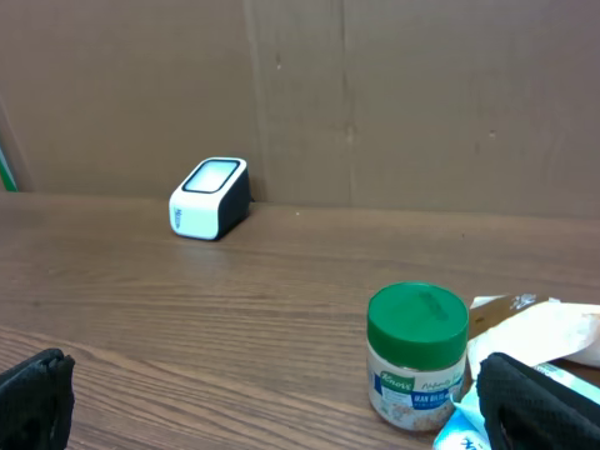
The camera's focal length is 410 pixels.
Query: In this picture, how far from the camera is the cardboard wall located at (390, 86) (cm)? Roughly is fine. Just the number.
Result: 56
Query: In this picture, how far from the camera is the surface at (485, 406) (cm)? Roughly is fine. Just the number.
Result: 9
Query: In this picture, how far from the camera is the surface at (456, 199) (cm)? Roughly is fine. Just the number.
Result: 59
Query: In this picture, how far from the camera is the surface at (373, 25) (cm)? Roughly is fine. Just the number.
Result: 53
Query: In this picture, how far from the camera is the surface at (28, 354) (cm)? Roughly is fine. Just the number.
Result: 39
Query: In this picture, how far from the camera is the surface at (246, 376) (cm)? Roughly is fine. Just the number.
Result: 34
